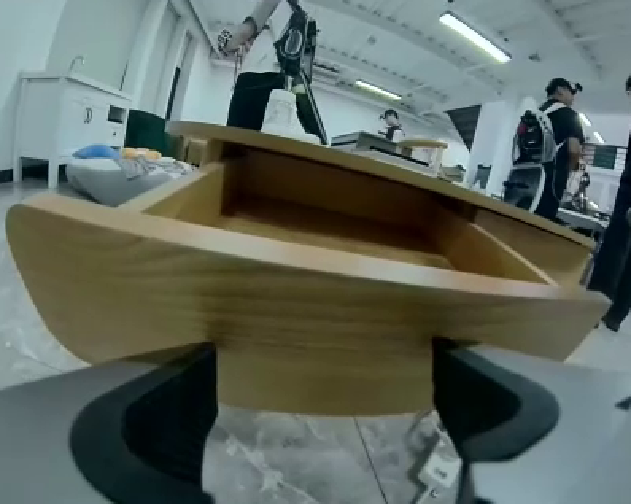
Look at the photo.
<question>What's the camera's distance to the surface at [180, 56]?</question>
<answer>The camera is 3434 millimetres from the surface at [180, 56].</answer>
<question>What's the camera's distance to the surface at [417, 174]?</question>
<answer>The camera is 247 millimetres from the surface at [417, 174].</answer>
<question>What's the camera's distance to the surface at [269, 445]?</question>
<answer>The camera is 348 millimetres from the surface at [269, 445].</answer>
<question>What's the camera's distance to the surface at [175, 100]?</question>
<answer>The camera is 3905 millimetres from the surface at [175, 100].</answer>
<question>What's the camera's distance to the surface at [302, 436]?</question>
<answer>The camera is 377 millimetres from the surface at [302, 436].</answer>
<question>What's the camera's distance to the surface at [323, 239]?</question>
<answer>The camera is 298 millimetres from the surface at [323, 239].</answer>
